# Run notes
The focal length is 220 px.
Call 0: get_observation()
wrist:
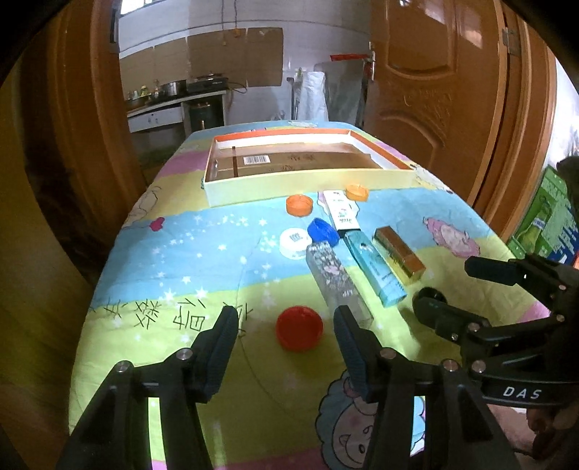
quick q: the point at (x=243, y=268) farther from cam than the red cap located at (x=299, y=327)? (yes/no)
Yes.
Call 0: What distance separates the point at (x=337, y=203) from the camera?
Approx. 9.6 inches.
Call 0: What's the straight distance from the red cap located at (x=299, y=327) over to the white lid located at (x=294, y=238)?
Approx. 3.3 inches.
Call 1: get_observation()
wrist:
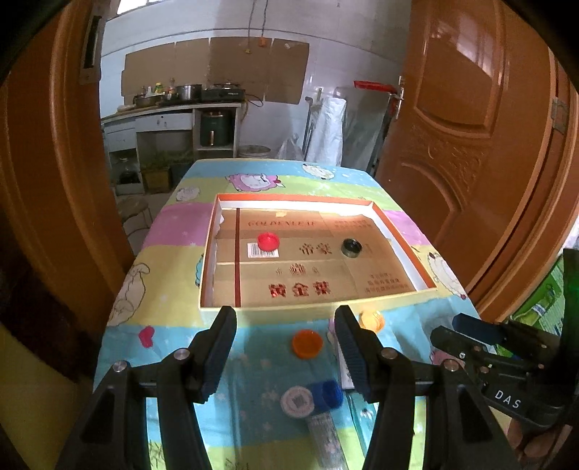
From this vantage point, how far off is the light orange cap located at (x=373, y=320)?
Approx. 9.2 inches.
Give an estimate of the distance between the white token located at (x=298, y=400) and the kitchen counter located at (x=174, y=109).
Approx. 67.6 inches.
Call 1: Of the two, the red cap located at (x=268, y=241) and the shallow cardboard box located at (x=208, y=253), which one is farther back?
The red cap.
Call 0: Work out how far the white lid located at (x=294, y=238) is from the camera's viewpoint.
Approx. 7.8 inches.
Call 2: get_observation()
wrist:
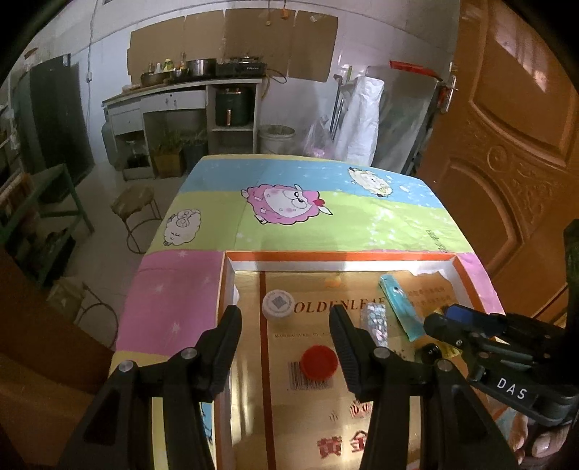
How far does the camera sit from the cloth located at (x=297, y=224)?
Approx. 11.6 inches.
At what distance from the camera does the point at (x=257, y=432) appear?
Approx. 5.1 inches.
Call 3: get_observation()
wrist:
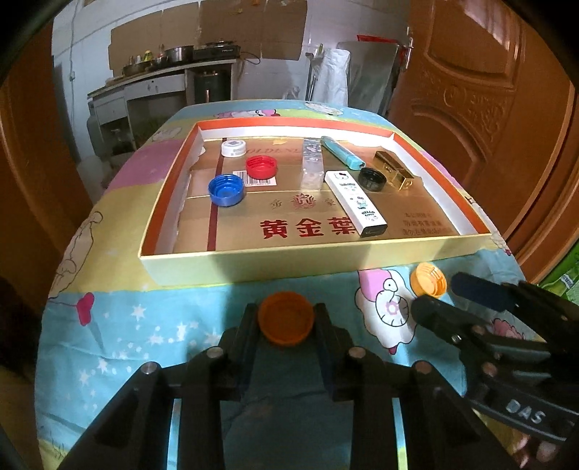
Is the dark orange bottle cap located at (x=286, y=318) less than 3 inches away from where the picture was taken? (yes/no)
No.
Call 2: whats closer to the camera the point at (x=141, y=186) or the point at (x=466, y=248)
The point at (x=466, y=248).
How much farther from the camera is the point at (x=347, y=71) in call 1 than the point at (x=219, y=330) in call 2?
56.3 inches.
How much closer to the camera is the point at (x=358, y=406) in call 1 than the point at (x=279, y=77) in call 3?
51.3 inches.
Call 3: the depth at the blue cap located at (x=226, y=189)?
Approx. 7.1 inches.
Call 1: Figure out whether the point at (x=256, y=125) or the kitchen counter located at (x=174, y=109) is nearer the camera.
The kitchen counter located at (x=174, y=109).
